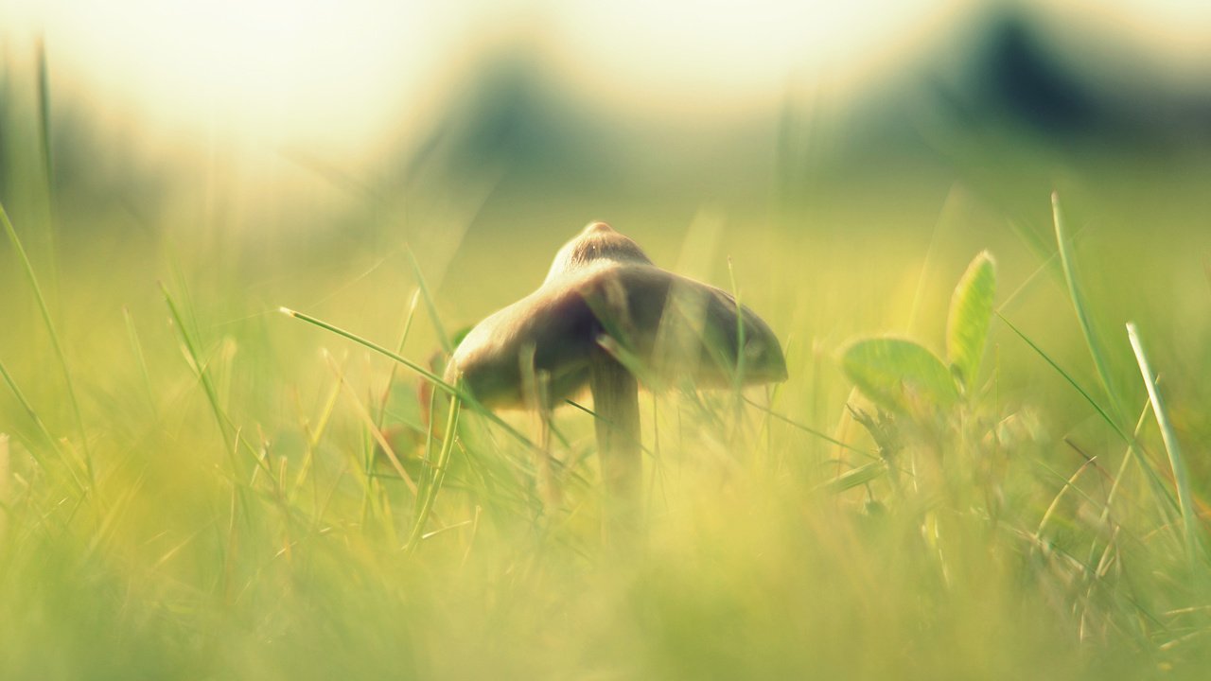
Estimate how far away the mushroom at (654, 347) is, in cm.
43.6
